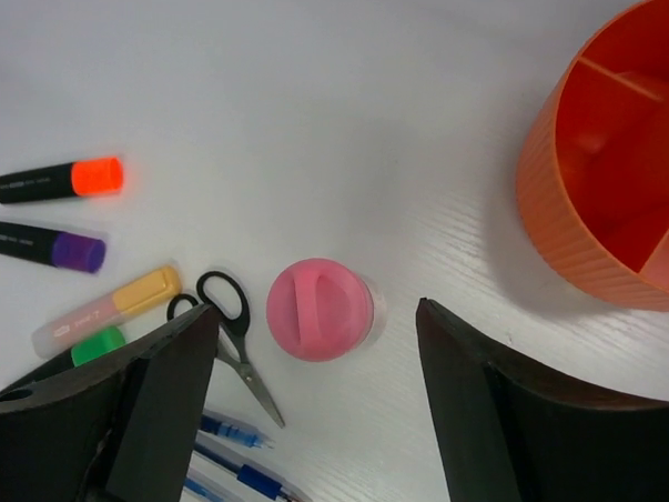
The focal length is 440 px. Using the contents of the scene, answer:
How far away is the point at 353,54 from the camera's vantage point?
322 millimetres

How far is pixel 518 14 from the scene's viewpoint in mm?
308

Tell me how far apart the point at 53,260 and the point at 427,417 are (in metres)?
0.285

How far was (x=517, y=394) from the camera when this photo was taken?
0.074 metres

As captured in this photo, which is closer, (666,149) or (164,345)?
(164,345)

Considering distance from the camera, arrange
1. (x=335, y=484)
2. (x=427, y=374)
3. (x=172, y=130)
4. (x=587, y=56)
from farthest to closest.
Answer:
(x=172, y=130)
(x=335, y=484)
(x=587, y=56)
(x=427, y=374)

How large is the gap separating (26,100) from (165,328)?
0.352m

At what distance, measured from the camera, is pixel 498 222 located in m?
0.288

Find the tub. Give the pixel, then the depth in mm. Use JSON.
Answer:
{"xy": [596, 184], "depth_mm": 248}

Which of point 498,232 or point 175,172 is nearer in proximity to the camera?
point 498,232

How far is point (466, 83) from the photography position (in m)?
0.306

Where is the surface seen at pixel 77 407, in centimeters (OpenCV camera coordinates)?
(-4.1, 2.5, 6.9)

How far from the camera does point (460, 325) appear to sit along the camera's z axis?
0.119 m

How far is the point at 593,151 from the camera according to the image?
0.253 m

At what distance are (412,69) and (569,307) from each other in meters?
0.193

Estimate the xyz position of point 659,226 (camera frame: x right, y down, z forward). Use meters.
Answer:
(0.147, -0.011, 0.196)

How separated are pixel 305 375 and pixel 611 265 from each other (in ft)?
0.621

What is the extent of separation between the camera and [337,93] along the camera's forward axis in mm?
319

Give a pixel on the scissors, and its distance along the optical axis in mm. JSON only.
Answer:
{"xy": [244, 369], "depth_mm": 297}
